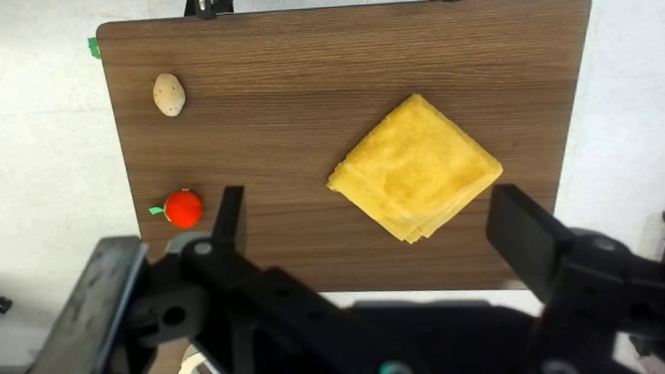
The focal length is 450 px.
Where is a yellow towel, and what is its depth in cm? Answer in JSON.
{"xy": [415, 171], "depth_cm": 61.5}
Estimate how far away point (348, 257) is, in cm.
70.0
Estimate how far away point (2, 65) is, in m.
1.325
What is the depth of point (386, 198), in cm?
63.2
